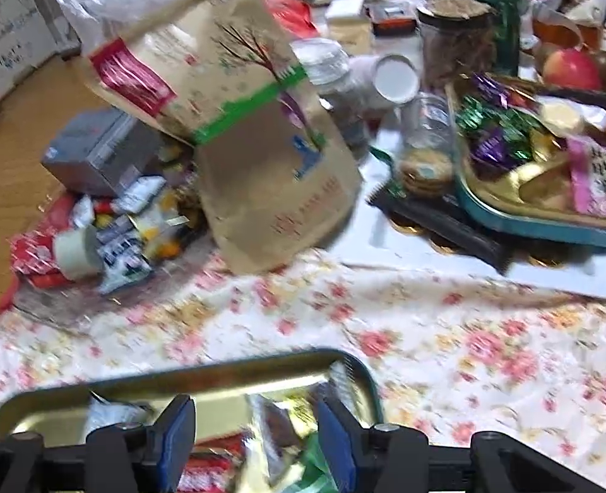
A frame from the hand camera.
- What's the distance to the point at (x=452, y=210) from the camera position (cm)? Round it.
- I'd say 37 centimetres.
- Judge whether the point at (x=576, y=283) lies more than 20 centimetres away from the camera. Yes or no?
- Yes
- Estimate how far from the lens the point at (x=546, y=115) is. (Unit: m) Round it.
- Roughly 0.36 metres.
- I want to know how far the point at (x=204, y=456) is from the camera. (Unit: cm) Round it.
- 27 centimetres from the camera.
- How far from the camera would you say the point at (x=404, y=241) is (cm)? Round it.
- The point at (x=404, y=241) sits about 40 centimetres away.
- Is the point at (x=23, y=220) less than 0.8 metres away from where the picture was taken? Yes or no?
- No
